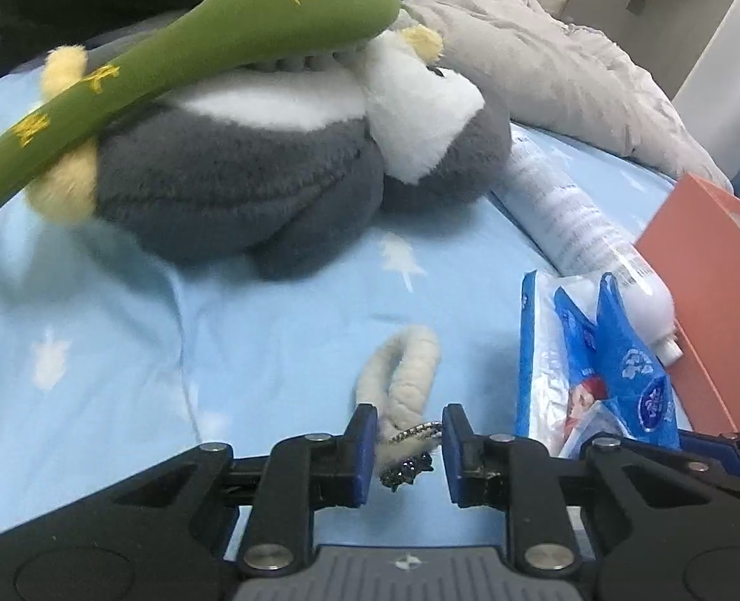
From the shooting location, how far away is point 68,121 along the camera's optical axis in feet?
0.510

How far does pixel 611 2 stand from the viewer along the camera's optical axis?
1.577m

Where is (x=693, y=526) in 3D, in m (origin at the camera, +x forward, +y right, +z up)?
(0.056, 0.050, -0.036)

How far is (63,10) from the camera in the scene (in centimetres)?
30.3

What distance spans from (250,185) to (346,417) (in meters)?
0.113

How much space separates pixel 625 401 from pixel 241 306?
180mm

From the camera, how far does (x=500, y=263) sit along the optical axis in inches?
12.96

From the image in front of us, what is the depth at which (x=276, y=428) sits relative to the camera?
191 mm

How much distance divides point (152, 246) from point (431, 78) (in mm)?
188

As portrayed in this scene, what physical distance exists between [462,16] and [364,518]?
0.548m

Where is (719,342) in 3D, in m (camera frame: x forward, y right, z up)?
(0.266, 0.242, -0.029)

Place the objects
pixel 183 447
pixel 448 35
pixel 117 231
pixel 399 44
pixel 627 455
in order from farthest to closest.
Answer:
1. pixel 448 35
2. pixel 399 44
3. pixel 117 231
4. pixel 183 447
5. pixel 627 455

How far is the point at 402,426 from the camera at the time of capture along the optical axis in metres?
0.150

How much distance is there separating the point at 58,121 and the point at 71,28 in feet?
0.966

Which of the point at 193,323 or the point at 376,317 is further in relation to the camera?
the point at 376,317

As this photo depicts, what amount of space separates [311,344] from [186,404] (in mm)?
70

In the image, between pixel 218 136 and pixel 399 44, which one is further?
pixel 399 44

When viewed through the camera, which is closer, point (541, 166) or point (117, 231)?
point (117, 231)

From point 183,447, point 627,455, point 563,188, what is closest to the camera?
point 627,455

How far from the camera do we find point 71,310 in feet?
0.636

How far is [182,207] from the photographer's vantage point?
0.638ft

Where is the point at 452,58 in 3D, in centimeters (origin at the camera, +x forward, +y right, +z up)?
(47.2, 8.6, 26.7)

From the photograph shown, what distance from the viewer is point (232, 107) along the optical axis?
0.666 feet
